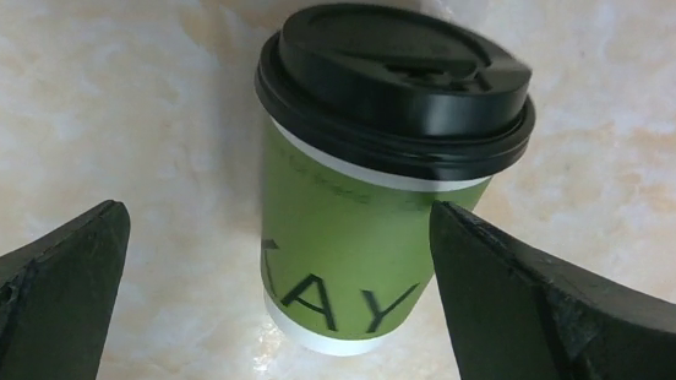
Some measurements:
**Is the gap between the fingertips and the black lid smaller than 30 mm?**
no

